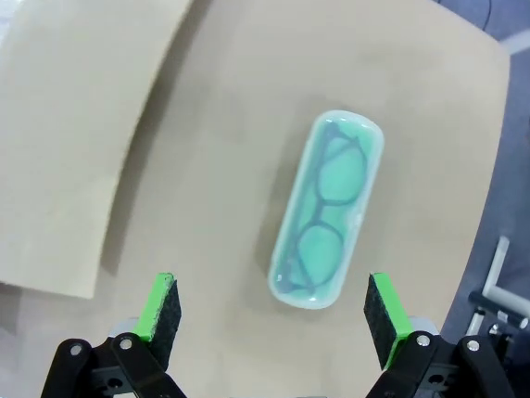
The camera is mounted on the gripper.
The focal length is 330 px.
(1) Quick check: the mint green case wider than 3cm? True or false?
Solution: true
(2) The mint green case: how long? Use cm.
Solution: 16.3
